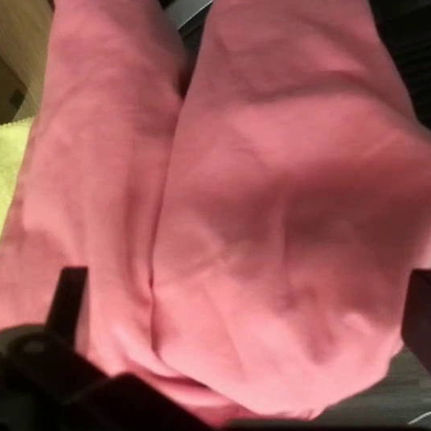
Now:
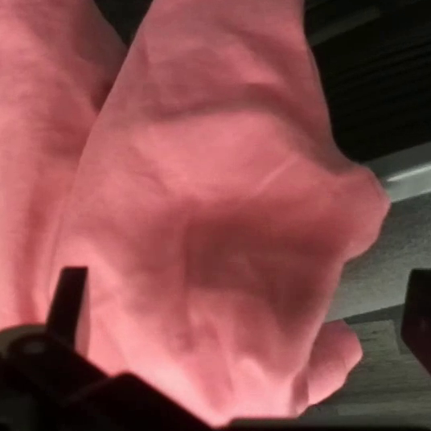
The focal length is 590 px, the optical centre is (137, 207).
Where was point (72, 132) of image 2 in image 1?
[158, 114]
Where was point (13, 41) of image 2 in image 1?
[93, 29]
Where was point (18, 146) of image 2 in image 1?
[108, 126]
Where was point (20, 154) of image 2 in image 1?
[111, 134]
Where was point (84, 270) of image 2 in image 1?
on the gripper
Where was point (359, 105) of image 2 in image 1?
hidden
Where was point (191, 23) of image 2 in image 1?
[265, 15]
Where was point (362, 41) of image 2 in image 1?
hidden
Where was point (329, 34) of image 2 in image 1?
hidden
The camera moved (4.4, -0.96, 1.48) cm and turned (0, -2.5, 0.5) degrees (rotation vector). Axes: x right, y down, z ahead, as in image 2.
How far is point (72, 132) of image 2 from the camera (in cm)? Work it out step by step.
Match in image 1: (158, 114)
Lens distortion: small
With the camera's turn undone = (158, 114) rotated by (0, 2.5, -0.5) degrees = (183, 113)
Shift in x = 183 - 72 = 111 px
Pixels from centre = 183 - 137 = 46 px
Depth = (focal length · move right - pixels from centre · move ahead) / shift = (590 · 4.4 - 46 · 1.48) / 111 = (2596 - 68.08) / 111 = 2527.92 / 111 = 22.8 cm
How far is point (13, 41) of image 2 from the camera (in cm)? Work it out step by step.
Match in image 1: (93, 29)
Lens distortion: small
With the camera's turn undone = (93, 29) rotated by (0, 2.5, -0.5) degrees = (117, 30)
Shift in x = 117 - 13 = 104 px
Pixels from centre = 117 - 137 = -20 px
Depth = (focal length · move right - pixels from centre · move ahead) / shift = (590 · 4.4 - (-20) · 1.48) / 104 = (2596 - (-29.6)) / 104 = 2625.6 / 104 = 25.2 cm
